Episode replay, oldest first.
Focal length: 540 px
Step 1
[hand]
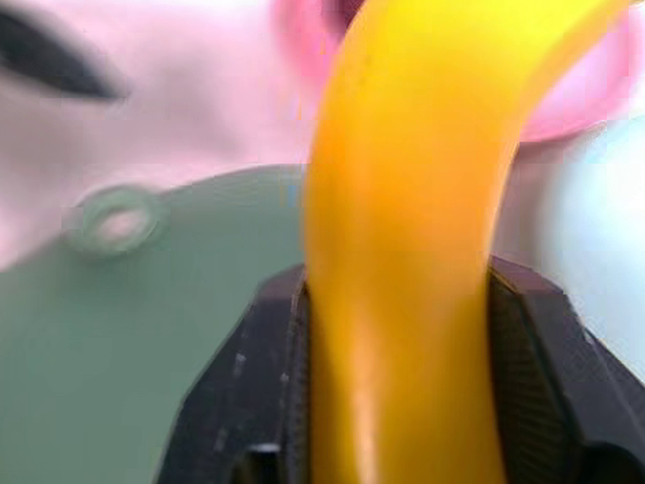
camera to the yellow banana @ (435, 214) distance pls 78mm.
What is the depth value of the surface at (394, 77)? 81mm.
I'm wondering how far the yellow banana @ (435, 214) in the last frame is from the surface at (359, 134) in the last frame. 16mm.
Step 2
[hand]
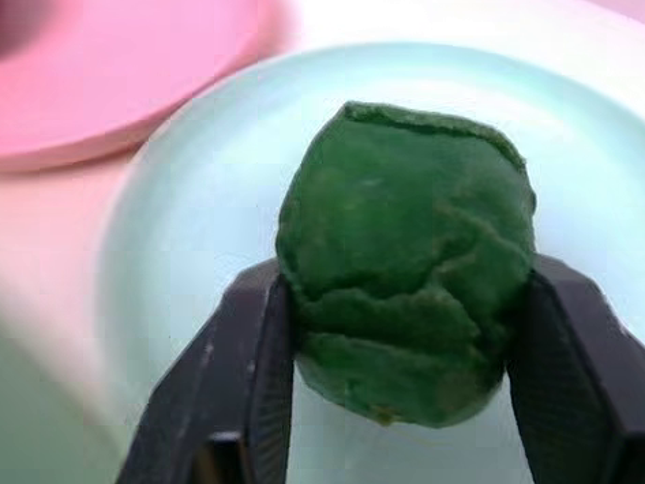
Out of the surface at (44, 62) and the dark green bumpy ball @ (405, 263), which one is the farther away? The surface at (44, 62).
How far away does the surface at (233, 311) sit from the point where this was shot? 73mm.
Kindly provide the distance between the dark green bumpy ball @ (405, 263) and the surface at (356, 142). 22mm.
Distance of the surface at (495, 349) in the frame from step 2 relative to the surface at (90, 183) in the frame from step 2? 161mm.
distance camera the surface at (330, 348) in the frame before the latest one 77mm.
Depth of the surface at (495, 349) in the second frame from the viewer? 78mm.
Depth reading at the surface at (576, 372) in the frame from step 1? 61mm.
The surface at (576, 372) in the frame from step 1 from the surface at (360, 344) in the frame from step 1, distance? 28mm.
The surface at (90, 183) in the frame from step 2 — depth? 192mm.
